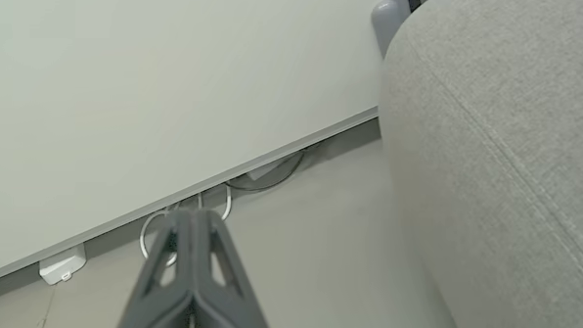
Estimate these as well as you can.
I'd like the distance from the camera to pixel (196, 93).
Approximately 74.4 centimetres.

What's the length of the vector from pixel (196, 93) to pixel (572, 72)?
Approximately 54.2 centimetres.

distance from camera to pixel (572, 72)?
Approximately 30.0 centimetres.

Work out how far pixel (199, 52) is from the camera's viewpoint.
Approximately 70.9 centimetres.

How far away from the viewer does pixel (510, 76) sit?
Approximately 32.7 centimetres.

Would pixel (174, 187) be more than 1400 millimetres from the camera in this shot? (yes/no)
No.

